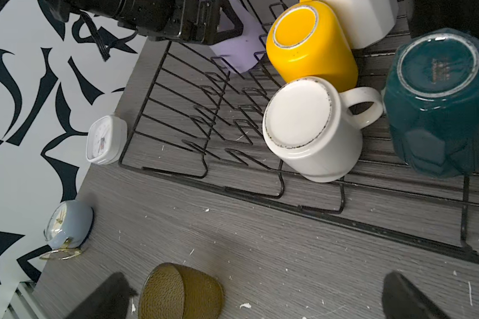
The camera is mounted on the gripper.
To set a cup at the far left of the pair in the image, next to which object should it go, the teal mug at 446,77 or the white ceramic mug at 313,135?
the white ceramic mug
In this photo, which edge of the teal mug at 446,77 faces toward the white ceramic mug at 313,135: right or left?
left
